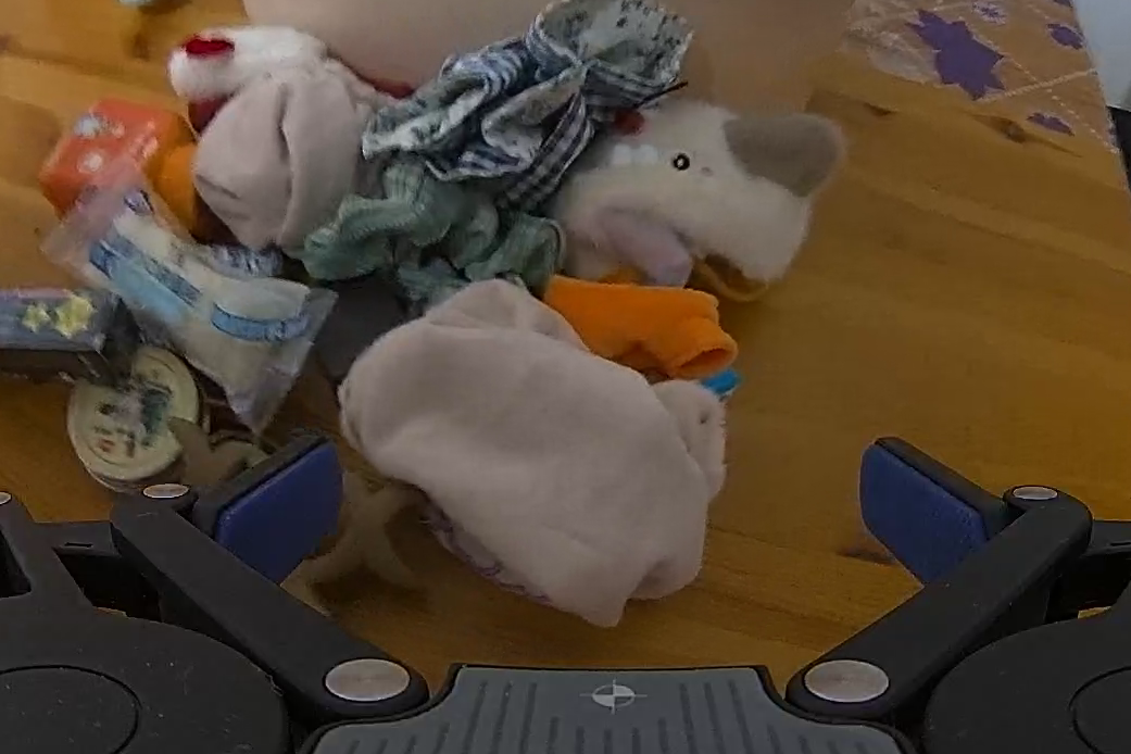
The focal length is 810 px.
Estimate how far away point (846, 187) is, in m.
0.369
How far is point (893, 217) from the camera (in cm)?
36.2
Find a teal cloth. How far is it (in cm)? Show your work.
Location: (427, 231)
Endpoints: (338, 211), (555, 269)
Apparent size = sqrt((555 - 338)^2 + (269 - 211)^2) = 225 px
Real size: about 7.7 cm
Depth = focal length * real size / apparent size = 810 * 7.7 / 225 = 27.7 cm
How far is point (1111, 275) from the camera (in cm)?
36.1
